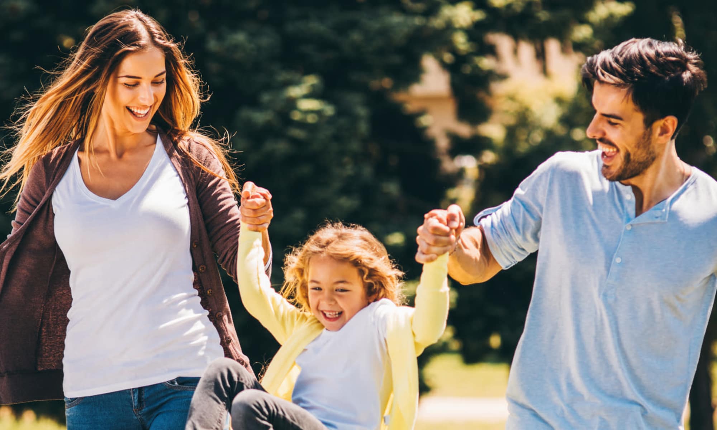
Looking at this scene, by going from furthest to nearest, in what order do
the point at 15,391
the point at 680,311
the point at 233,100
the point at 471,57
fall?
the point at 471,57
the point at 233,100
the point at 15,391
the point at 680,311

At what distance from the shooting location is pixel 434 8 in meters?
14.9

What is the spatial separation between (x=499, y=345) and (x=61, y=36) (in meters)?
6.18

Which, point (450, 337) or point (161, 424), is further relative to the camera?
point (450, 337)

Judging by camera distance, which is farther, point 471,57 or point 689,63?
point 471,57

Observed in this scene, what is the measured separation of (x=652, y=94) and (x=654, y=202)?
1.02ft

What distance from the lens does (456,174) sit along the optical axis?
17.2 m

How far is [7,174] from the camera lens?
579cm

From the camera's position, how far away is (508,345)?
16.6 m

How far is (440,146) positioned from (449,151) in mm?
402

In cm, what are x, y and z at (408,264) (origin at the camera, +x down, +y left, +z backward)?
(44, -44, -1441)

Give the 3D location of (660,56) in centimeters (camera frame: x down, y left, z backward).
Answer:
(-46, -88, -480)

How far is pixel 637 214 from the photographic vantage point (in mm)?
4723

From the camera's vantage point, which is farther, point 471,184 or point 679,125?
point 471,184

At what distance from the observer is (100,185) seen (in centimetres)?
534

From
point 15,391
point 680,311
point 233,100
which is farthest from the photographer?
point 233,100

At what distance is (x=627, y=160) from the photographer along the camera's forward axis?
472 cm

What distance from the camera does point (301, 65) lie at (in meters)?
13.9

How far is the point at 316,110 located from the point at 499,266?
8066 mm

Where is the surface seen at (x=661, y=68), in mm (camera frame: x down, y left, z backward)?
(-423, -875, -4770)

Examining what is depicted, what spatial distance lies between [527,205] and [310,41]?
9.01m

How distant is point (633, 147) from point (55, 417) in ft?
32.3

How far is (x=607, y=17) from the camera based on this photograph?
1619 centimetres
